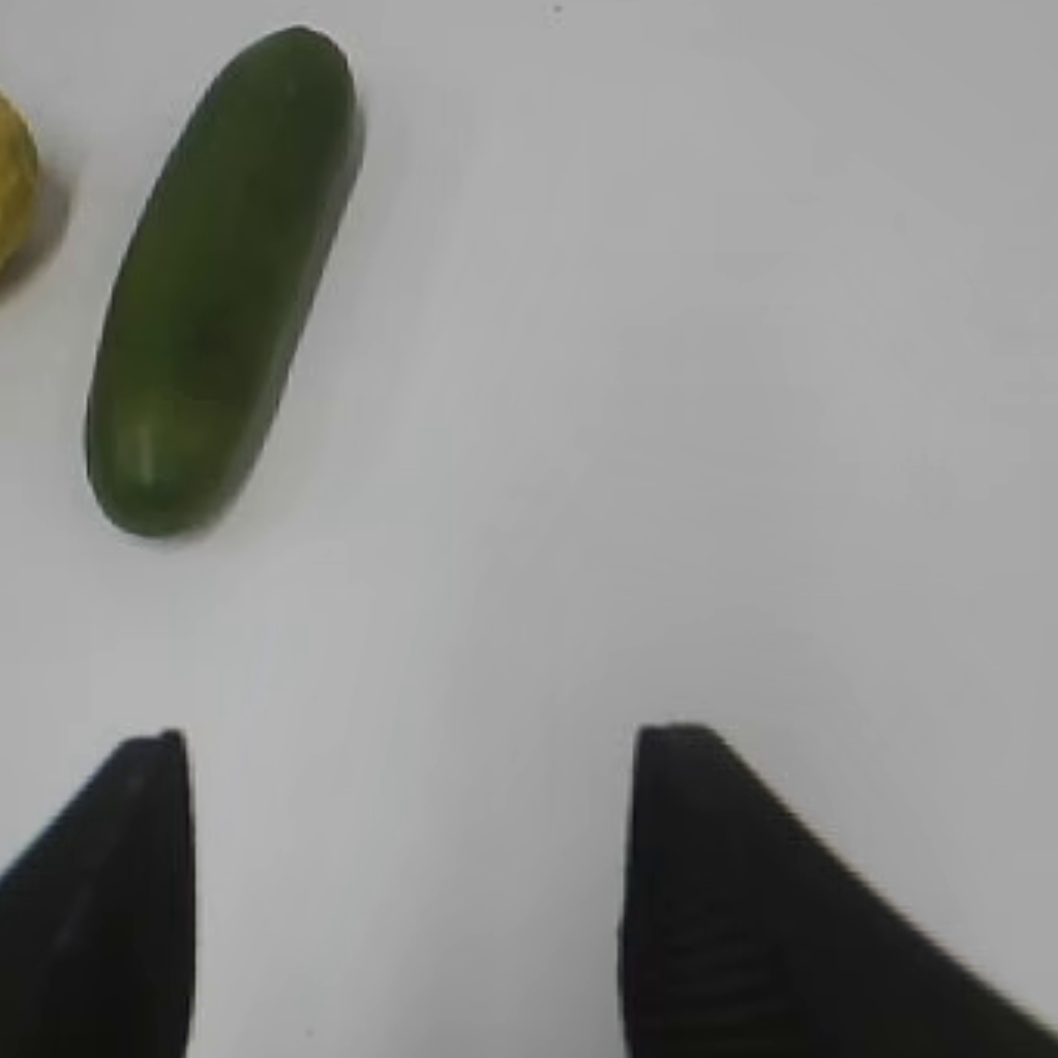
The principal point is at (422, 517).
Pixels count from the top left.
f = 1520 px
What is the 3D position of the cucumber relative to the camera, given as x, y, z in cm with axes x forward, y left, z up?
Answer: (39.9, 5.2, 6.9)
